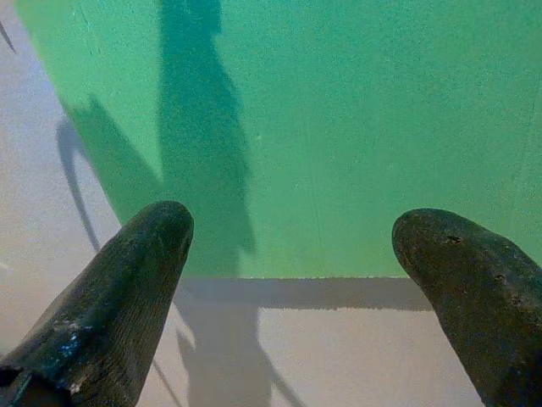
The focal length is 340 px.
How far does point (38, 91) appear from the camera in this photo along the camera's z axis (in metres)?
0.251

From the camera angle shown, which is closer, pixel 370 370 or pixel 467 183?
pixel 467 183

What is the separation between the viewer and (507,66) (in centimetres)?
16.9

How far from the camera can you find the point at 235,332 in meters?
0.376

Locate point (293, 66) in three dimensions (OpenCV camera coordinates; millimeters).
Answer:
(12, -74, 190)

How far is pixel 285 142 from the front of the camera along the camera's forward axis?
0.704ft

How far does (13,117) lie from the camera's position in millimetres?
275

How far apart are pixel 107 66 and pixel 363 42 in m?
0.156

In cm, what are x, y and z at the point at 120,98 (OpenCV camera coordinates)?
(-9.9, -6.6, 22.6)

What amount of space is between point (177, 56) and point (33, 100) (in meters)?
0.137

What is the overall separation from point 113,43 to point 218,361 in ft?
1.178

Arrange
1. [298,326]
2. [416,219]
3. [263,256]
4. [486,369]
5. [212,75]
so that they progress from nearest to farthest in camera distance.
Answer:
[486,369], [416,219], [212,75], [263,256], [298,326]

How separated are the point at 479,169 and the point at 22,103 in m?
0.325

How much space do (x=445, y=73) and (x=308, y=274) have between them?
17.2 cm

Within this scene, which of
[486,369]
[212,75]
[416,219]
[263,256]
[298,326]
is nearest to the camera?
[486,369]

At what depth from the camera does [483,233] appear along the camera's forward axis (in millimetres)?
75

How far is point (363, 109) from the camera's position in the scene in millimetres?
195

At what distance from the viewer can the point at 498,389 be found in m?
0.067

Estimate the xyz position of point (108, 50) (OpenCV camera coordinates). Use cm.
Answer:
(-9.9, -9.1, 20.9)

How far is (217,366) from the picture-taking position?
1.382 ft

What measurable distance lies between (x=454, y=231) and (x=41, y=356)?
8.2 cm
